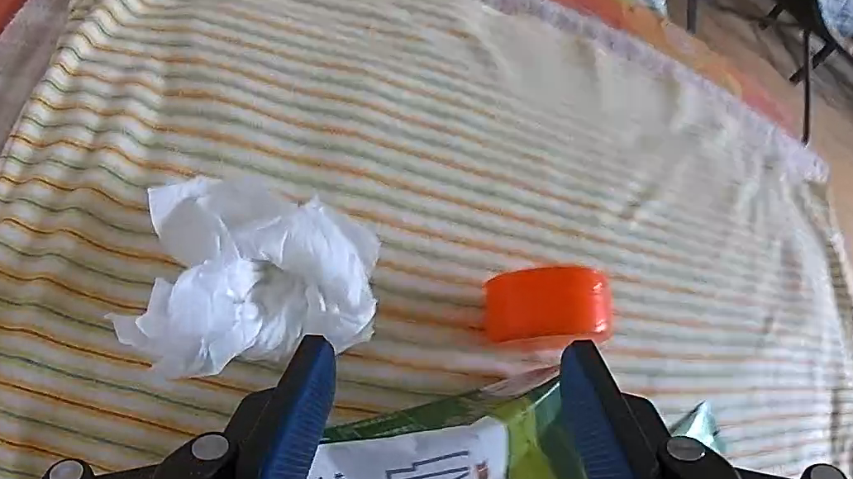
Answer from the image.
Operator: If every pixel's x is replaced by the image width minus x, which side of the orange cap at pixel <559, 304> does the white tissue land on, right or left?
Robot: Right
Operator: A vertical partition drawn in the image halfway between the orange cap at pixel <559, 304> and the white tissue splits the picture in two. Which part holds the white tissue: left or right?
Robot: Left
